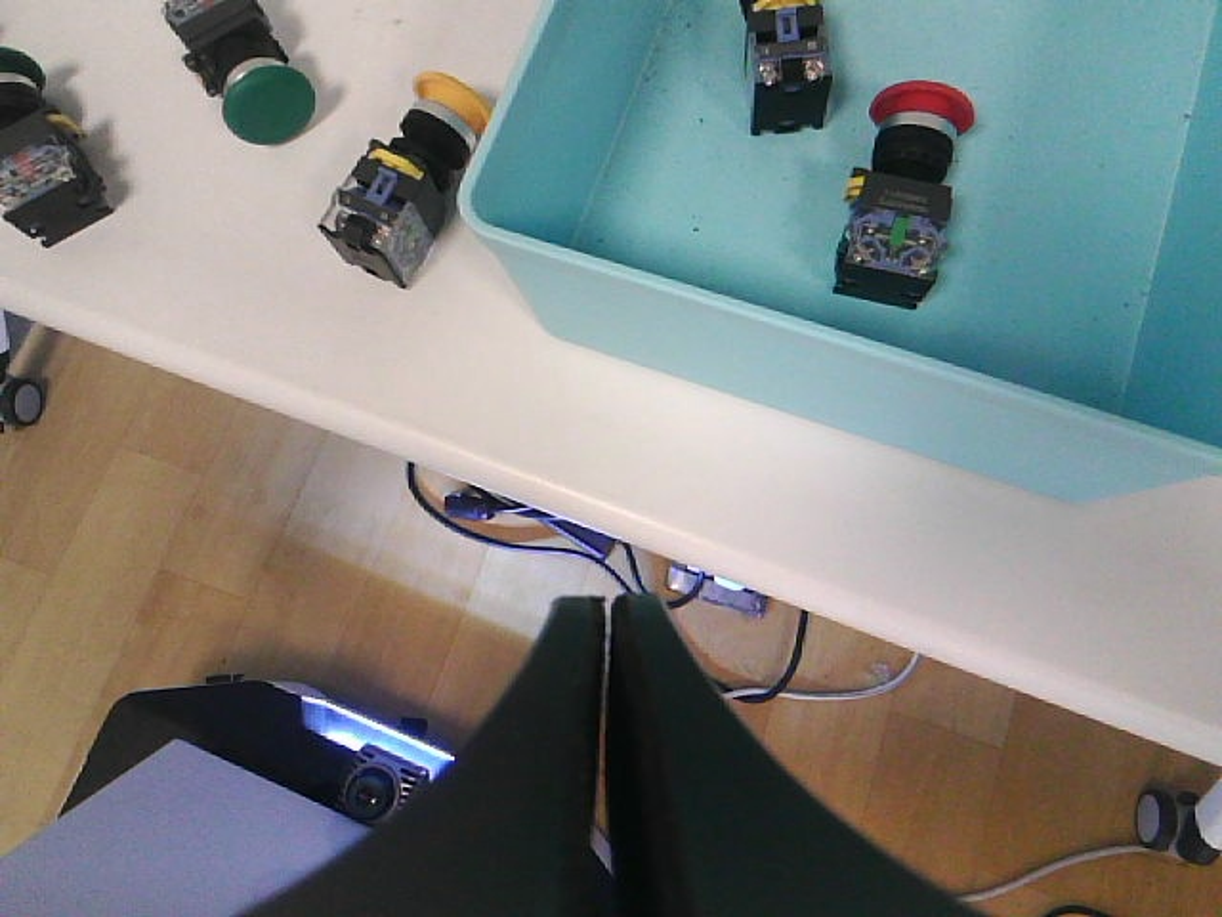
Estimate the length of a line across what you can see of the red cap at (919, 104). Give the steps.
Real span ≈ 3.6 cm
Edges: (874, 99), (973, 110)
Span in the image = √((973 − 874)² + (110 − 99)²) = 100 px
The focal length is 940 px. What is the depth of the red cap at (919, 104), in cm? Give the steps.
Distance = focal length × real span ÷ span in the image = 940 × 3.6 ÷ 100 = 33.8 cm
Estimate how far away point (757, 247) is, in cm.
37.7
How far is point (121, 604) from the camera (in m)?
1.12
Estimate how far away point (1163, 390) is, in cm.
32.2
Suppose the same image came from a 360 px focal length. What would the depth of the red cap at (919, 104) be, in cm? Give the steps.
Distance = focal length × real span ÷ span in the image = 360 × 3.6 ÷ 100 = 13.0 cm
